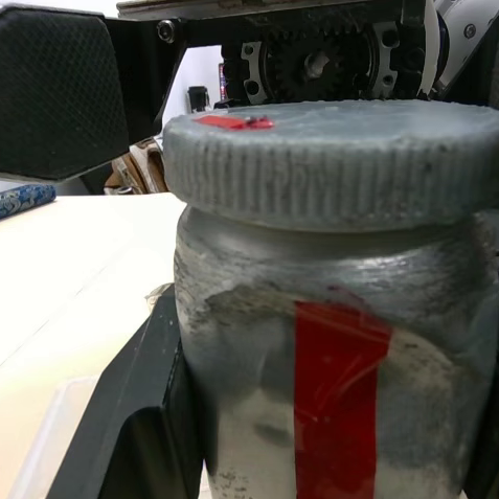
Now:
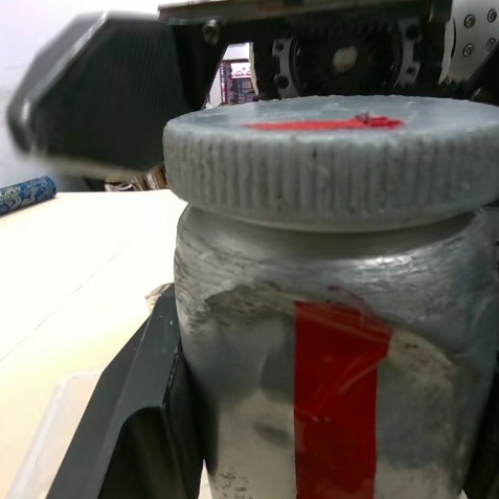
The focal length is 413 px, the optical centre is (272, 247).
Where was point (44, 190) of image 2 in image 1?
[43, 194]
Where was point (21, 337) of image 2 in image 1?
[20, 341]
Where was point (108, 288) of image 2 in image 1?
[107, 292]
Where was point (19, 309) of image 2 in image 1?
[18, 313]
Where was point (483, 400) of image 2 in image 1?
on the gripper
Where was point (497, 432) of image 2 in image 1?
on the gripper
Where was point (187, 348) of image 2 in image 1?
on the gripper
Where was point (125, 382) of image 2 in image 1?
on the gripper
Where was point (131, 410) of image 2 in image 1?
on the gripper
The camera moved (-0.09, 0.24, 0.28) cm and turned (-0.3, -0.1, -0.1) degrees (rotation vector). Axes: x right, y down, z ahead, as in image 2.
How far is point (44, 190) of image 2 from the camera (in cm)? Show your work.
Match in image 1: (43, 194)
Lens distortion: too large to triangulate
Depth ≈ 86.7 cm
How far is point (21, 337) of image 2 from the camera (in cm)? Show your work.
Match in image 1: (20, 341)
Lens distortion: too large to triangulate
Depth ≈ 37.4 cm
